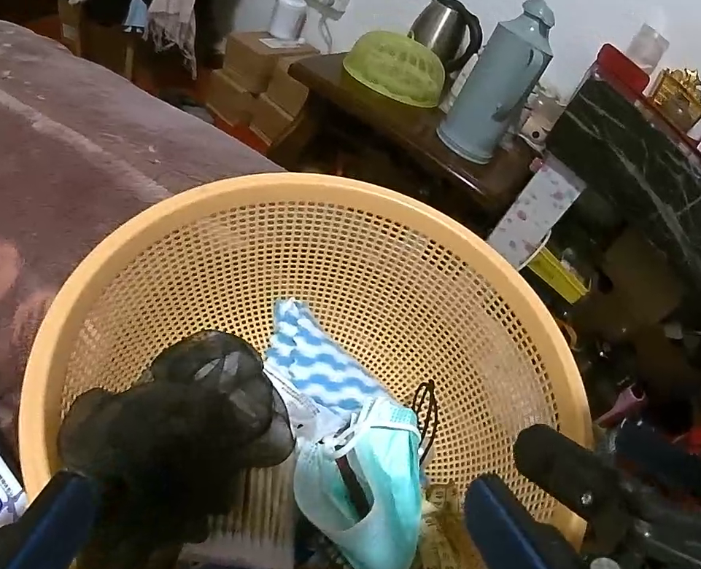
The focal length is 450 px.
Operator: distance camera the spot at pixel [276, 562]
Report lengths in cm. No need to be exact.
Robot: 16
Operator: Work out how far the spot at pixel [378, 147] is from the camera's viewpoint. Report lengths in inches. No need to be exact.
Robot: 48
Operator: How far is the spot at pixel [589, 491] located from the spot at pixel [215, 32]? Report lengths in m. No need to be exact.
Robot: 1.81
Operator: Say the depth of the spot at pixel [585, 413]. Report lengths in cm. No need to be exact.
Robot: 21
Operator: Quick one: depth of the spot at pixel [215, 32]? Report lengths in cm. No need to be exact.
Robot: 148
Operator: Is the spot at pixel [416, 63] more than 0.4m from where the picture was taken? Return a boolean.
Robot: true
